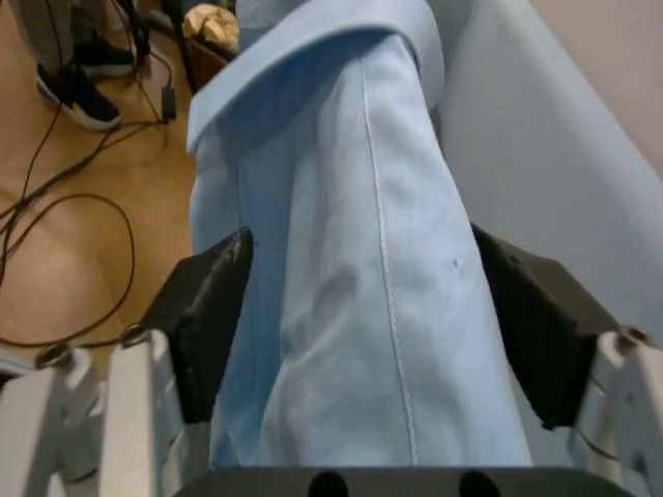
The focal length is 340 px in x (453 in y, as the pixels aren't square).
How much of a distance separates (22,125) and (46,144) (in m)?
0.112

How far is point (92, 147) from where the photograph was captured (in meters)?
1.267

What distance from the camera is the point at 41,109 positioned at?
4.264ft

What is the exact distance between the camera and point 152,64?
1592 millimetres

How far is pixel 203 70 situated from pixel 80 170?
593 mm

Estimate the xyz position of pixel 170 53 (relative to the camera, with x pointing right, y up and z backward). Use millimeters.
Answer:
(-783, 745, -1675)

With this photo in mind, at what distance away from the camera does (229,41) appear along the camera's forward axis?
1.401 m

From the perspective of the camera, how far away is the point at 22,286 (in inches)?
37.99

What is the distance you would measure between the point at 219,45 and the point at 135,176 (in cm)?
53.7

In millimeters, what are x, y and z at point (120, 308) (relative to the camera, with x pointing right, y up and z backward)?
(-612, -126, -994)

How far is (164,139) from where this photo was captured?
1375mm

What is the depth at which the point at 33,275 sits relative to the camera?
985mm

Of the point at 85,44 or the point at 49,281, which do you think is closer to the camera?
the point at 49,281

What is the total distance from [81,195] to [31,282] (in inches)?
10.95

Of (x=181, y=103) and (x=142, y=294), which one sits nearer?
(x=142, y=294)

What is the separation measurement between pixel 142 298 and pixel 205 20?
35.55 inches

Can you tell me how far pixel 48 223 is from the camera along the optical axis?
1075 millimetres

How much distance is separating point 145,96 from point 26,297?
804 millimetres

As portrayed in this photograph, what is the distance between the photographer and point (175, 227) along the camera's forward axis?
1178 millimetres

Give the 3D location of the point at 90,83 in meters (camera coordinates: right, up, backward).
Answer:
(-0.943, 0.504, -1.332)
